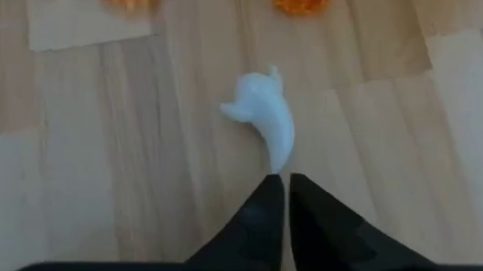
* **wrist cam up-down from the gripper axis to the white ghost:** 18 mm up
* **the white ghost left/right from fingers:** 6 mm left
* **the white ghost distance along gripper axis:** 14 mm
